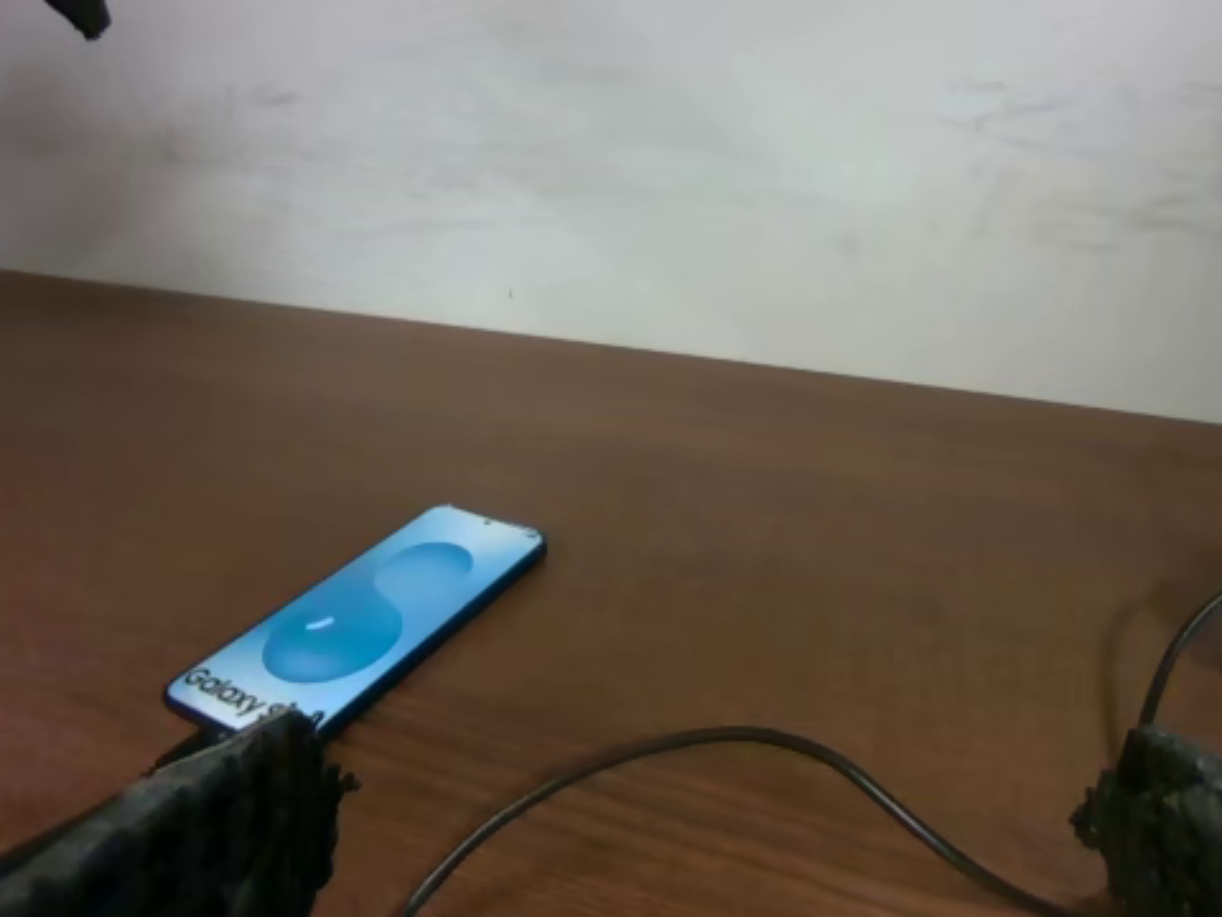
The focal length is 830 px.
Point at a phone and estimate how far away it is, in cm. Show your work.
Position in the image: (342, 640)
Opposite edges: (217, 730), (523, 527)
Span in the image = sqrt((523 - 217)**2 + (730 - 527)**2) = 367 px
Actual span ~ 15.6 cm
Depth = focal length * actual span / span in the image = 830 * 15.6 / 367 = 35.3 cm
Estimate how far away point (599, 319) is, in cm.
66.0
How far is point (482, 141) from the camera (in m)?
0.61
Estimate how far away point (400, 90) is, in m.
0.61
